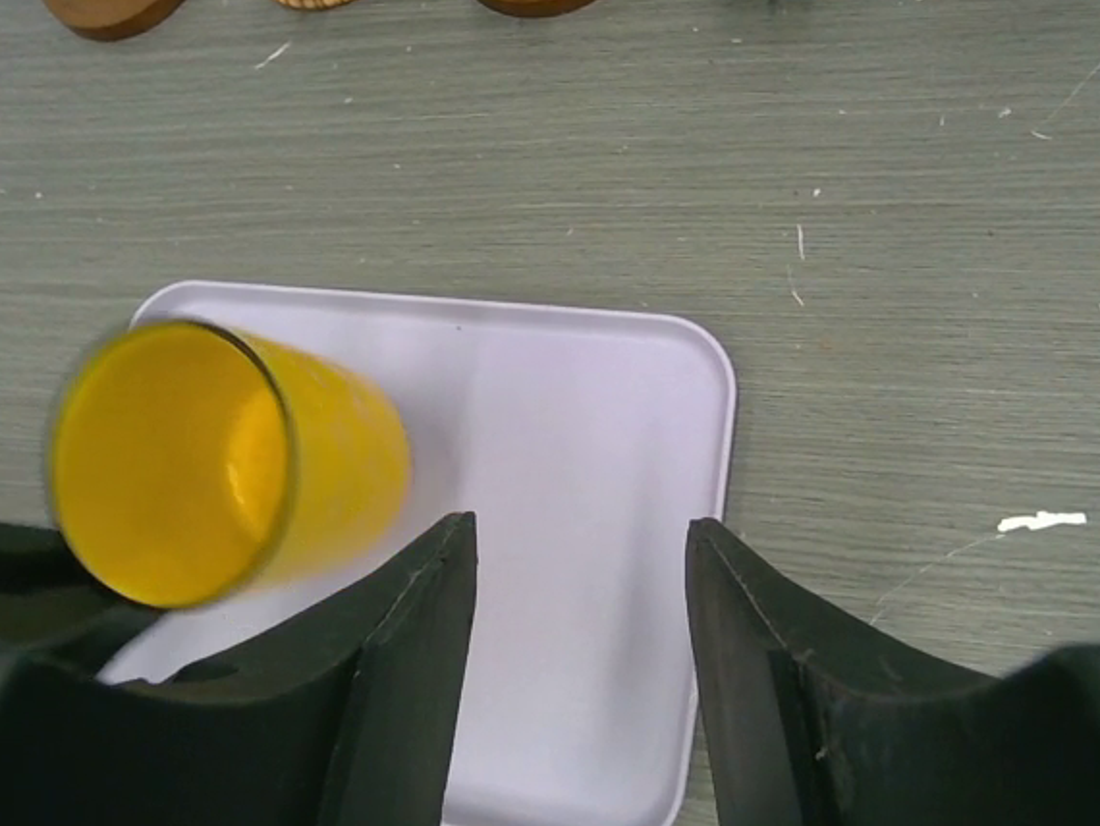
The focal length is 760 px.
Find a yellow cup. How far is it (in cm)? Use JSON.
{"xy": [224, 462], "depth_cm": 28.4}
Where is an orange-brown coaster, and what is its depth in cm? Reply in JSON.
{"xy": [101, 4], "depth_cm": 44.4}
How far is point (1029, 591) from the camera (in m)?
0.284
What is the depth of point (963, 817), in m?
0.046
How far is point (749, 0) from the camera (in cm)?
36.6
